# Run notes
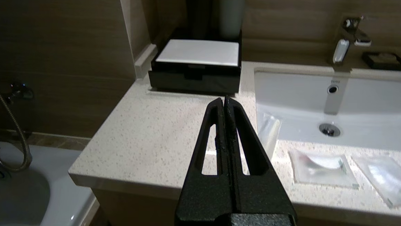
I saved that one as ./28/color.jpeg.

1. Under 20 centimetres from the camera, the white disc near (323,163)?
no
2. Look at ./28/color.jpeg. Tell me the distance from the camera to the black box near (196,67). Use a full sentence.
From the lens, the black box near (196,67) is about 52.5 centimetres away.
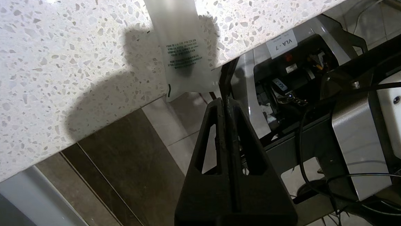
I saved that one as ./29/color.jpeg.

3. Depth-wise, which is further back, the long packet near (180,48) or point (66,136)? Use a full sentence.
In terms of distance to the camera, between the long packet near (180,48) and point (66,136) the larger belongs to point (66,136).
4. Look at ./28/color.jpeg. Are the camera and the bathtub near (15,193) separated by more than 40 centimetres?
yes
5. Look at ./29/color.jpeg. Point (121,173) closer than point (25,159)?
no
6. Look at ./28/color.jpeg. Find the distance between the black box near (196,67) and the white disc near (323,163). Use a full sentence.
The estimated distance from the white disc near (323,163) to the black box near (196,67) is 32.6 centimetres.
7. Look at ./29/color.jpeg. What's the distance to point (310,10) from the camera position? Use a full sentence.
Point (310,10) sits 16.6 centimetres from the camera.
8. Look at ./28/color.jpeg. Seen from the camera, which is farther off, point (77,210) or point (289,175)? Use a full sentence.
Comparing how far point (77,210) and point (289,175) are from the camera, the farther is point (77,210).
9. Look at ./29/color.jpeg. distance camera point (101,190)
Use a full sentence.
The distance between the lens and point (101,190) is 53.1 centimetres.
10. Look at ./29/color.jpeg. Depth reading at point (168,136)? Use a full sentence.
The range from the camera to point (168,136) is 116.2 centimetres.
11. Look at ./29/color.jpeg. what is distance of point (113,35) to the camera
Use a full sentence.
In camera coordinates, point (113,35) has a depth of 16.3 centimetres.
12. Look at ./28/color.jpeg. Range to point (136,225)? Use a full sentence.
The depth of point (136,225) is 48.8 centimetres.
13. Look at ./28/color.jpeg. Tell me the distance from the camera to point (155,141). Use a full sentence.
The estimated depth of point (155,141) from the camera is 42.5 centimetres.
